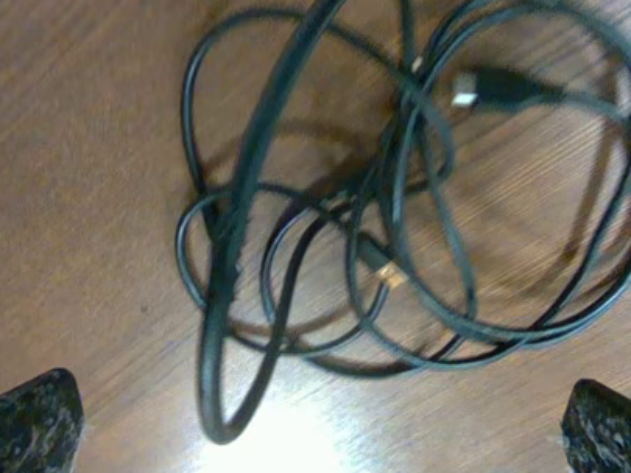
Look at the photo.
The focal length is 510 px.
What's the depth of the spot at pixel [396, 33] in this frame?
Approximately 238 millimetres
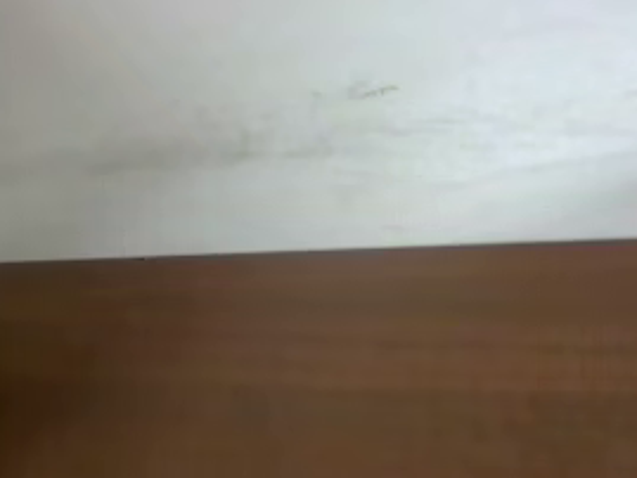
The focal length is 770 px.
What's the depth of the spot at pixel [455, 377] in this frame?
Approximately 607 millimetres
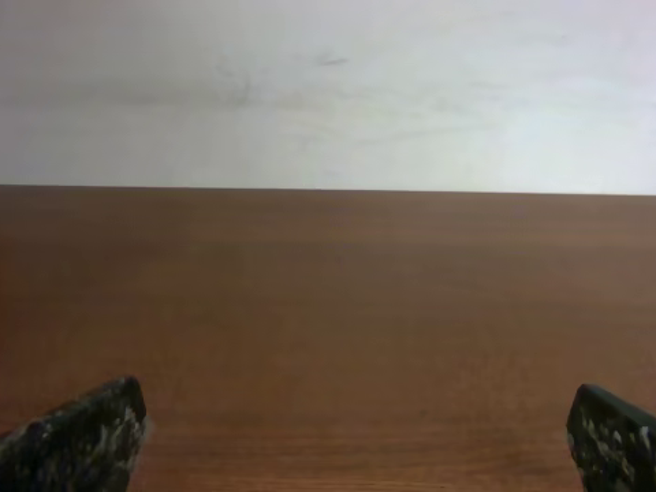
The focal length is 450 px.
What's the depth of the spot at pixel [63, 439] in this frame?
Approximately 71 millimetres
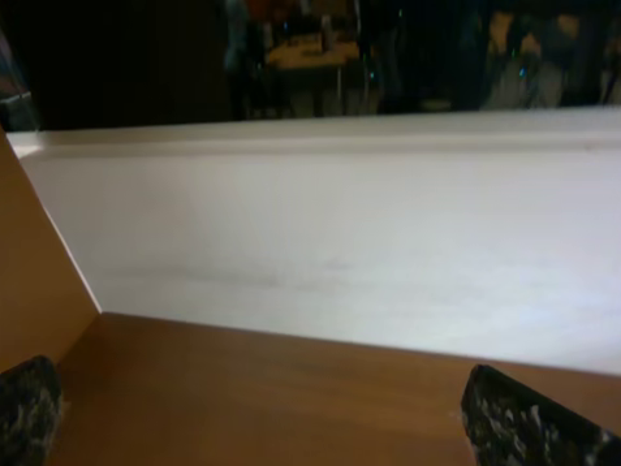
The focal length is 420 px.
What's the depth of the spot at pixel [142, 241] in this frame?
Approximately 730 millimetres
